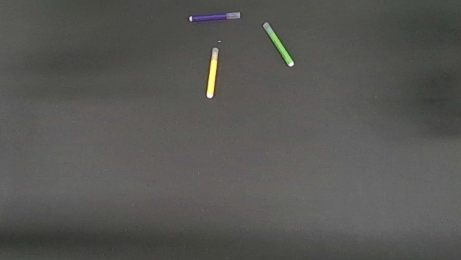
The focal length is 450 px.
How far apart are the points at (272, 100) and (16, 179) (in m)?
0.632
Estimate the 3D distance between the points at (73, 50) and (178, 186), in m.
0.442
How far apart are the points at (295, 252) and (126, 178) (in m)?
0.408
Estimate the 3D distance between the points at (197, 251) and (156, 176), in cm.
18.7
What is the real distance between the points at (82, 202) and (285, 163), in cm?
47.5
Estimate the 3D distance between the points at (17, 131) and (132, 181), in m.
0.307
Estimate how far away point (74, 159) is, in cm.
106.5
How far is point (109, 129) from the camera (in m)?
1.087
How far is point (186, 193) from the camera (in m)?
1.028
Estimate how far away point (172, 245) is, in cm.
99.0
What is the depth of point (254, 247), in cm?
98.2
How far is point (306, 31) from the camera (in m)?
1.152
